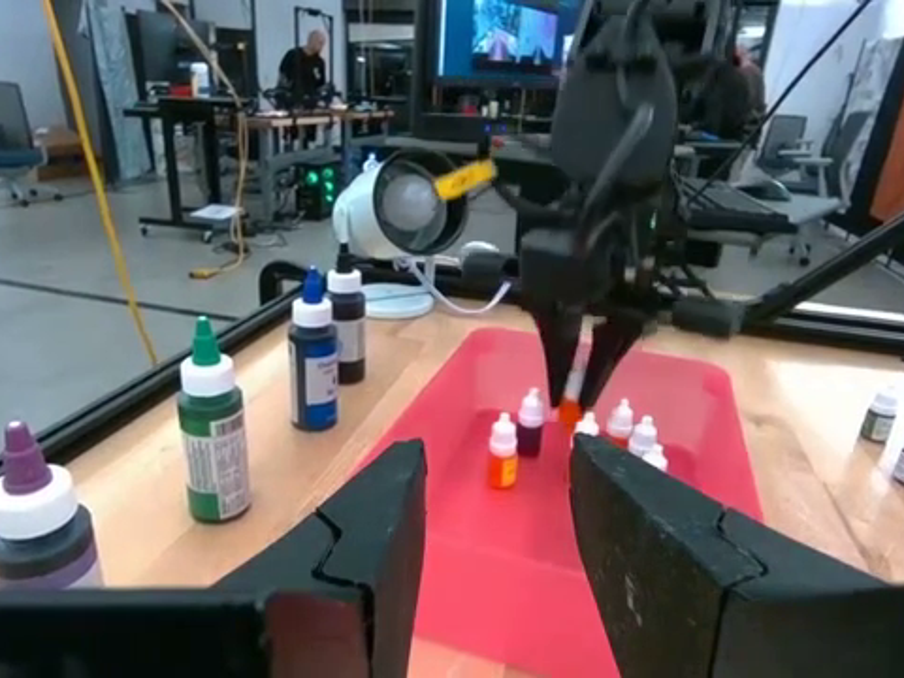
Prompt: If the robot turns its camera a little to the left, does the green-capped bottle @ (211, 394) move toward the middle of the view?
a: no
b: yes
Response: b

Prompt: Which word wrongly describes where the green-capped bottle @ (211, 394) is relative to the small food coloring bottle @ (503, 460), right or left?
a: left
b: right
Response: b

